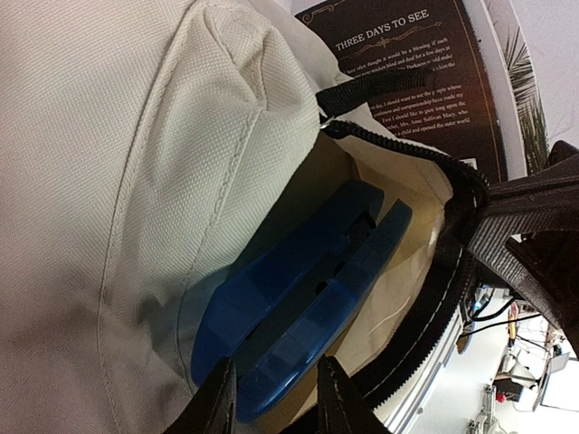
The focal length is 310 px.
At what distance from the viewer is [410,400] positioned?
35.3cm

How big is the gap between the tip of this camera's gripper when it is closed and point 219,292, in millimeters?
35

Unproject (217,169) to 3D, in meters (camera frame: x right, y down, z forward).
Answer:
(-0.019, -0.013, 0.091)

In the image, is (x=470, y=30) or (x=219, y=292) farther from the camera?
(x=470, y=30)

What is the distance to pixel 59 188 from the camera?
81 millimetres

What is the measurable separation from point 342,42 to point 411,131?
0.322 ft

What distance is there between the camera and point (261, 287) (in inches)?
4.26

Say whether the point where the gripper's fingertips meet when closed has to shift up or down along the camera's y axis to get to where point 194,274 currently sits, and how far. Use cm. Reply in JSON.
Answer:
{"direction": "up", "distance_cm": 2.9}

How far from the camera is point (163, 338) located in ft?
0.36

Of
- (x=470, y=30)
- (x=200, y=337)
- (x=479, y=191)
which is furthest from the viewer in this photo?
(x=470, y=30)

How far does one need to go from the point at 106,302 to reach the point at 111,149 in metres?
0.06

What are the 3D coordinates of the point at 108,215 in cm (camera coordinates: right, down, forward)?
(-5.8, 0.1, 9.2)

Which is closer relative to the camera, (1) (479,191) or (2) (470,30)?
(1) (479,191)

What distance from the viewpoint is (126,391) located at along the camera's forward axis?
97 millimetres

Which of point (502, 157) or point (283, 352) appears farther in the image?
point (502, 157)

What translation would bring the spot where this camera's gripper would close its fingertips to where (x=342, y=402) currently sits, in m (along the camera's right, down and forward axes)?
(0.015, -0.004, -0.028)

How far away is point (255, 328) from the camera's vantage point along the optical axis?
100 millimetres

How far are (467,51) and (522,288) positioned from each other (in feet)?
0.59

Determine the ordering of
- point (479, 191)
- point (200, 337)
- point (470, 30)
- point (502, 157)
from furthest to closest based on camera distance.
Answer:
point (502, 157), point (470, 30), point (200, 337), point (479, 191)

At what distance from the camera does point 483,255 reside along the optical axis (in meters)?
0.09

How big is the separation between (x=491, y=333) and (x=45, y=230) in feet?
2.81

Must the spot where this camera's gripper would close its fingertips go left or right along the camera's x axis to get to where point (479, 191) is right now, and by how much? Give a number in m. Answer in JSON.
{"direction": "right", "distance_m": 0.060}

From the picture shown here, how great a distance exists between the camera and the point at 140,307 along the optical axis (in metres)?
0.10

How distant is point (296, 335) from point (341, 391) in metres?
0.03

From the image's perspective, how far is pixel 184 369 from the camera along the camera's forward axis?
114 millimetres

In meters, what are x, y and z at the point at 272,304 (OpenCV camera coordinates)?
(-0.003, 0.032, 0.103)

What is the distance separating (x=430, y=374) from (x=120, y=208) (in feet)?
1.55
